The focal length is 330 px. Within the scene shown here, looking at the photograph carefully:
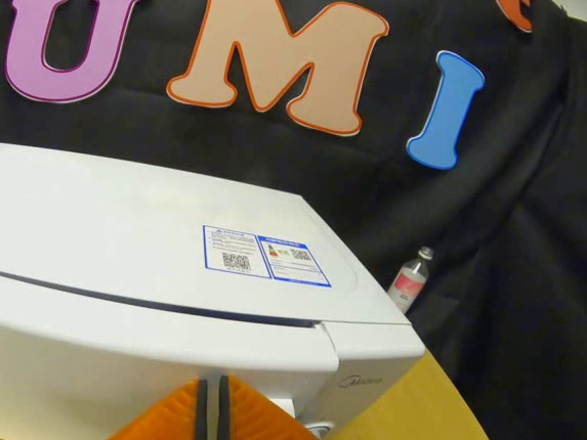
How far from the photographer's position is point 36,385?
110 millimetres

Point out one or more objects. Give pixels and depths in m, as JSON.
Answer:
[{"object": "white microwave", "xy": [90, 275], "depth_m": 0.140}]

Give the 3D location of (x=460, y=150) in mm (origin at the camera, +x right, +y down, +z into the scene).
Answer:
(418, -191, 715)

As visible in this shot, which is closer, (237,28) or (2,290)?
(2,290)

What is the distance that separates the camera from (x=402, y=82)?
61.4 centimetres

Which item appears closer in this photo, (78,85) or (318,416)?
(318,416)

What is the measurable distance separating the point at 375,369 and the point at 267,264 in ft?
0.352

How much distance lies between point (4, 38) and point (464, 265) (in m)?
1.338

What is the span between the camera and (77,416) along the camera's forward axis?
0.423 ft

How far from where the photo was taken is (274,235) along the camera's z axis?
27.1cm

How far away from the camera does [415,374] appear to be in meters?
0.519

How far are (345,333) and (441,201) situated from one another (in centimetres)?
67.9

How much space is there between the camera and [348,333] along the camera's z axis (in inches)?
7.02

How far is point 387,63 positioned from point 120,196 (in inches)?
23.61

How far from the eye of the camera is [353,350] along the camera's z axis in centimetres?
16.6

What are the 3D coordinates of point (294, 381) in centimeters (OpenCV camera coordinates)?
(0.5, 9.2, 14.9)

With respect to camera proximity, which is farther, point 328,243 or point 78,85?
point 78,85

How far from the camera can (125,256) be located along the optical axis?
16.7 cm
